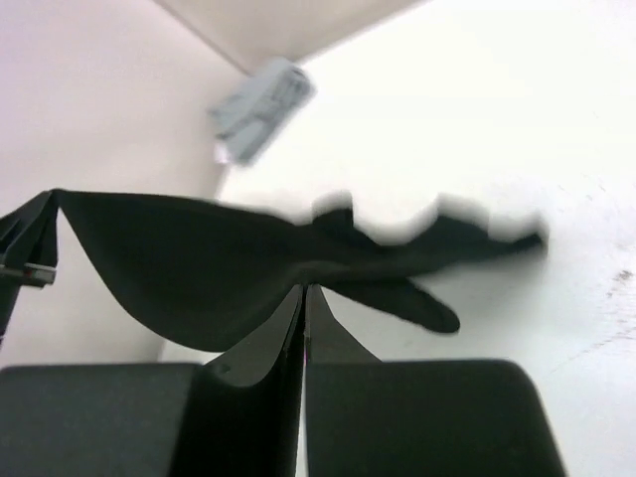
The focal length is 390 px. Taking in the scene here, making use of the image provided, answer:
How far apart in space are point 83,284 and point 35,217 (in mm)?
382

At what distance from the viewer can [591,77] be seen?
14.74 inches

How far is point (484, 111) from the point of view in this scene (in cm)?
44.6

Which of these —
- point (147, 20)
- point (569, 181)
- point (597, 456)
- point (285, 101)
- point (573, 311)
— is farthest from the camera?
point (147, 20)

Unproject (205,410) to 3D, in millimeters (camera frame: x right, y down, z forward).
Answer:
(-11, 16, 36)

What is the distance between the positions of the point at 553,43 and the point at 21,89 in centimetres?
80.2

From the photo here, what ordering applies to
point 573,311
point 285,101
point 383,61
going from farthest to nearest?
point 285,101
point 383,61
point 573,311

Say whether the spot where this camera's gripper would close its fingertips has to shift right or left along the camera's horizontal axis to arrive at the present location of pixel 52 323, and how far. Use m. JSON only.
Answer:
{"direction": "left", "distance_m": 0.477}

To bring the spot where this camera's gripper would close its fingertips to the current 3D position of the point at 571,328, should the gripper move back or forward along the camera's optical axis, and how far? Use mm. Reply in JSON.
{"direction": "forward", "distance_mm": 165}

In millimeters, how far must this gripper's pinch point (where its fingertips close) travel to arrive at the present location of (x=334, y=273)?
154

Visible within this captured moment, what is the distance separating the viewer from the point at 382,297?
31.7 centimetres

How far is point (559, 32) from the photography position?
0.41 metres

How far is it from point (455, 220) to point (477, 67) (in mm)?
209

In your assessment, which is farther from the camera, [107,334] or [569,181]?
[107,334]

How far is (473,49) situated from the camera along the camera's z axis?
49.0 cm

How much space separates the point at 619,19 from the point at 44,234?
615 millimetres

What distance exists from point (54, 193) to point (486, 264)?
17.89 inches

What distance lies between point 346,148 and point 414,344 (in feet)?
1.05

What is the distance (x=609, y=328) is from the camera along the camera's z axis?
11.70 inches

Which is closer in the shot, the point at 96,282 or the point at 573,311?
the point at 573,311

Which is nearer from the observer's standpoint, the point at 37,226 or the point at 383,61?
the point at 37,226

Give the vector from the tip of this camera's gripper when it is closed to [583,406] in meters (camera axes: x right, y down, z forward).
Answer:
(0.204, 0.105, 0.142)

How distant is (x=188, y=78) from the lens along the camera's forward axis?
877mm

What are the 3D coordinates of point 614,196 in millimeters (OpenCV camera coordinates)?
(249, -39, 326)

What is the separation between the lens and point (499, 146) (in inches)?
16.43

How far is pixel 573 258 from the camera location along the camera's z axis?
331 mm

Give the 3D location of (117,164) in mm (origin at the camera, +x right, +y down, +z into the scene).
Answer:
(-402, -154, 772)
